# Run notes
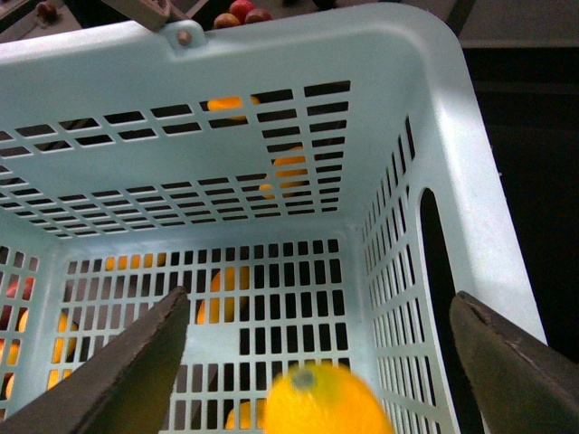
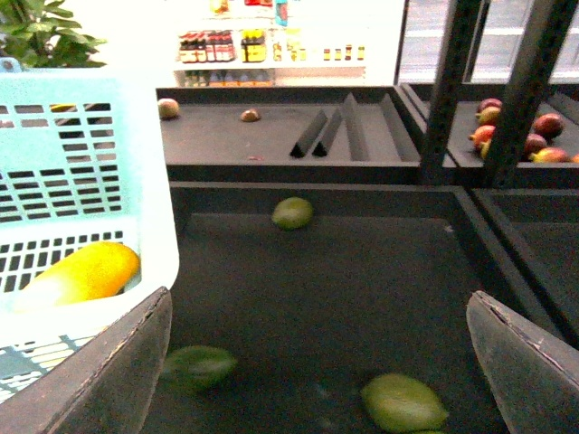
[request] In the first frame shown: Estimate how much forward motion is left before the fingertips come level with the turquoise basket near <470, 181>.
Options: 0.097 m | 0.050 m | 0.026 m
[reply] 0.050 m
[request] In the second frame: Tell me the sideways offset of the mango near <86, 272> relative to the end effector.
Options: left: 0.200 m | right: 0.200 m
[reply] left: 0.200 m
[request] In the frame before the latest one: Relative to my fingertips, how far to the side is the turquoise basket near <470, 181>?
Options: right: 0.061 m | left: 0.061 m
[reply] right: 0.061 m
